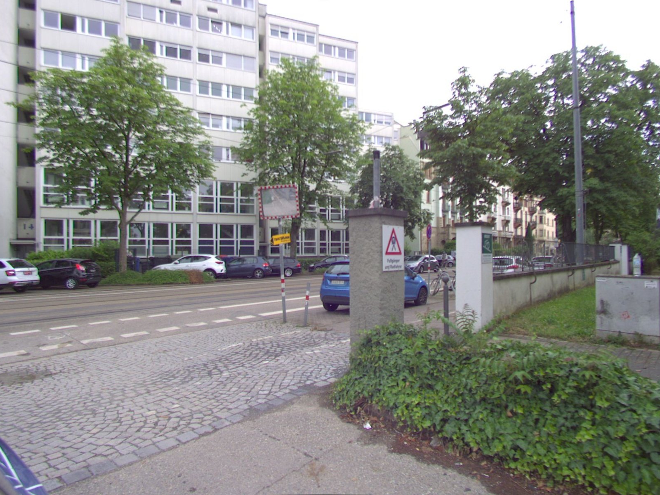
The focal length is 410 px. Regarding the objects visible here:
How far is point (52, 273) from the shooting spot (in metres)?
19.2

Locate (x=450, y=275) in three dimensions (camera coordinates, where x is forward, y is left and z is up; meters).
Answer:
(5.98, -1.74, -0.39)

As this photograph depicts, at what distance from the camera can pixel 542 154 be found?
2774 cm

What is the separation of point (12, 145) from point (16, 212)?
181 inches

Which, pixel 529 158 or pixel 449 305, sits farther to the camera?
pixel 529 158

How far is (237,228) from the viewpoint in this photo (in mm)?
41276

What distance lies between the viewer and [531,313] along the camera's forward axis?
8.39 metres

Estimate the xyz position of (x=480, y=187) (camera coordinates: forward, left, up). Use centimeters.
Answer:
(1798, -657, 257)

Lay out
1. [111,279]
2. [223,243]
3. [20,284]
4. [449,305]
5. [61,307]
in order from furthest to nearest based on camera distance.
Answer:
[223,243], [111,279], [20,284], [61,307], [449,305]

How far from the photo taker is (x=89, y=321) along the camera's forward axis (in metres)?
9.92

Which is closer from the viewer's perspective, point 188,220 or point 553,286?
point 553,286

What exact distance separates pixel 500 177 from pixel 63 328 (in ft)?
53.1

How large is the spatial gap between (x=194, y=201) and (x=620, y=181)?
31.1 meters

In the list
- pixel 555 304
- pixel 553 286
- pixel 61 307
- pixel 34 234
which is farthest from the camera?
pixel 34 234

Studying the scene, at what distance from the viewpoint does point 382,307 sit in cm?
1064

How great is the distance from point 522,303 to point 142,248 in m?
32.0

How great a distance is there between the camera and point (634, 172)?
28.6 meters

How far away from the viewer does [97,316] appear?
10614 millimetres

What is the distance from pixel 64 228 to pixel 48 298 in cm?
1761

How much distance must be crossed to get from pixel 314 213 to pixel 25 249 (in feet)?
87.1

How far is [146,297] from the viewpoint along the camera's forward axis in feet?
50.8

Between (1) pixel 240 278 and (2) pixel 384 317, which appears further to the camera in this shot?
(1) pixel 240 278

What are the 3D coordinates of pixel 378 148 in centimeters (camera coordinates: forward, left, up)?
(496, -58, 116)
